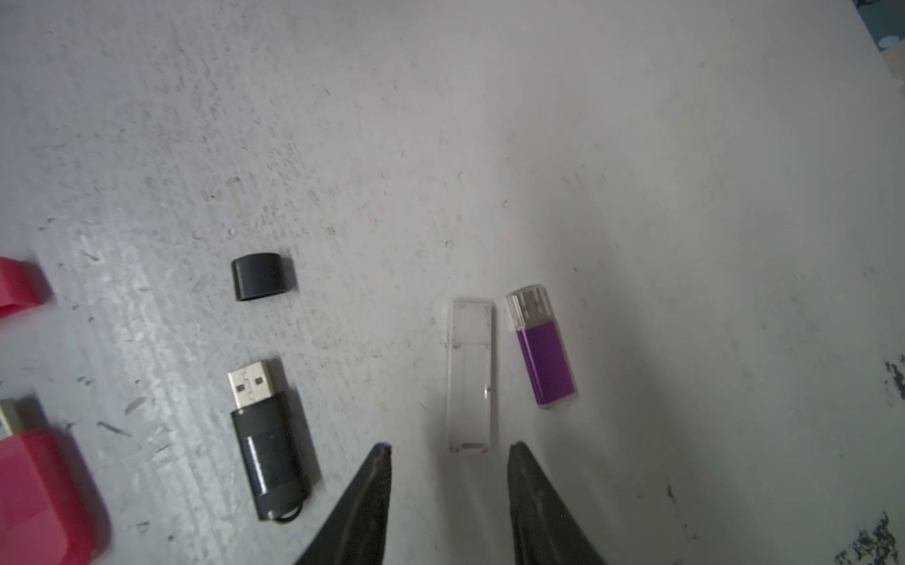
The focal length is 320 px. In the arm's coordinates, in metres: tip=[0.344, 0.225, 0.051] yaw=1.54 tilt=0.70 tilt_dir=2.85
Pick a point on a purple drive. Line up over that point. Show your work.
Purple drive: at (543, 352)
Going straight down, the gripper lands at: (432, 432)
Offset right in the image: about 0.046 m
Offset up in the image: about 0.029 m
Image right, in the arm's axes = (cos(yaw), sin(yaw)) = (cos(1.54), sin(1.54)) = (0.031, 1.000)
Image up, in the arm's axes = (-sin(yaw), cos(yaw)) = (-1.000, 0.031)
Move = offset right * image right + offset up * image up = 0.046 * (0.031, 1.000) + 0.029 * (-1.000, 0.031) = (-0.028, 0.047) m
Goal = tip + move = (0.344, 0.225) + (-0.028, 0.047) = (0.316, 0.272) m
Length of the move = sqrt((-0.028)^2 + 0.047^2) = 0.055 m
Lined up to begin with (within 0.02 m)? 0.055 >= 0.02, so no
